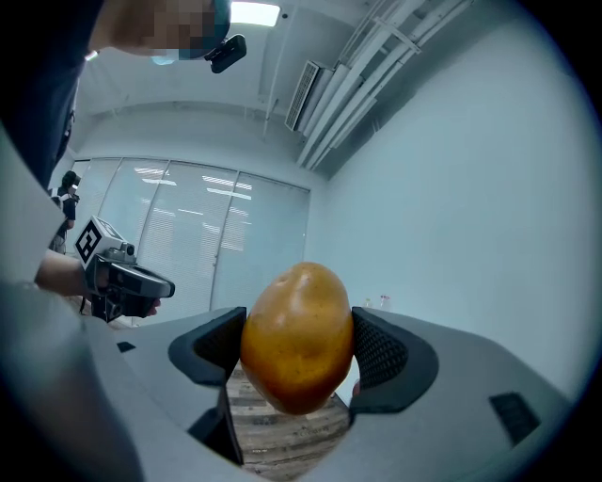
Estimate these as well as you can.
Does the surface at [327, 259] sit beyond the 0.8 m mark from the camera?
a) Yes
b) No
a
At what distance from the camera does the surface at [278, 118] appear?
a) 2.22 m
b) 1.02 m
a
Tell me how far into the scene the surface at [312, 164] sits, measured from the camera.
a) 2.21 m
b) 1.08 m
c) 0.53 m
a
Which has more distance from the camera: the surface at [305, 242] or the surface at [382, 182]?
a) the surface at [382, 182]
b) the surface at [305, 242]
b
If I drew a straight line from the surface at [382, 182] to the surface at [327, 259], how long would it be?
a) 0.56 m
b) 1.17 m
b
distance from camera to the surface at [178, 296]?
a) 1.40 m
b) 0.80 m
c) 2.46 m
a
